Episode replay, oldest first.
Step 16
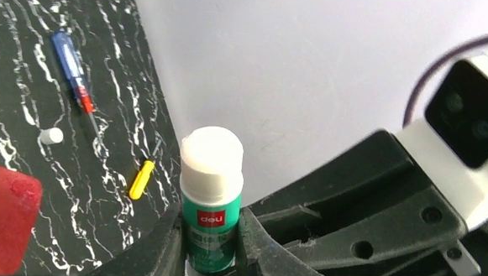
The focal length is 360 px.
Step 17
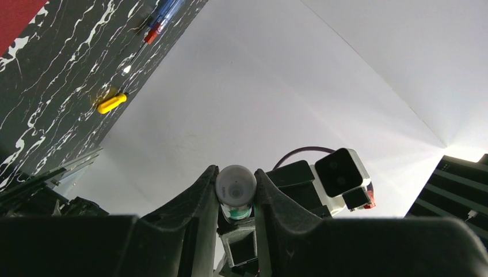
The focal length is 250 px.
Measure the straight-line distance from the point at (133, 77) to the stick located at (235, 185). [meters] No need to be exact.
0.53 meters
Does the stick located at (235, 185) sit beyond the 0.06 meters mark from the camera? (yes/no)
yes
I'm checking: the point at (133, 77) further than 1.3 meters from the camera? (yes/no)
no
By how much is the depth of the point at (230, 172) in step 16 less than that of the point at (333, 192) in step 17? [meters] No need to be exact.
0.16 meters
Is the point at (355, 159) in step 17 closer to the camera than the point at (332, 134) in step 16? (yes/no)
yes
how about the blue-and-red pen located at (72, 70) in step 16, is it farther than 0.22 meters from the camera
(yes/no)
yes
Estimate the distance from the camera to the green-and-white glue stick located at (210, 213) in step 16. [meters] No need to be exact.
0.11 meters
